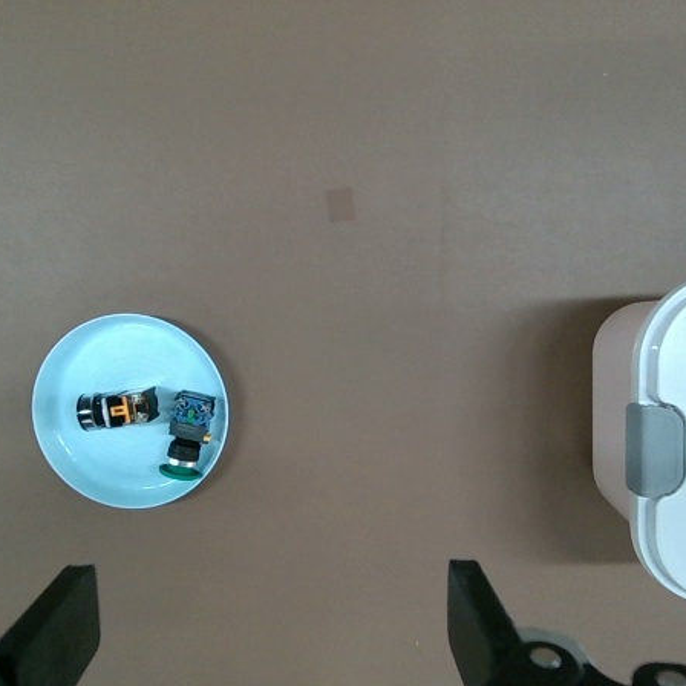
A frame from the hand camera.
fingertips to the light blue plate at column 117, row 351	Left: 17.7 centimeters; up: 2.6 centimeters; forward: 40.1 centimeters
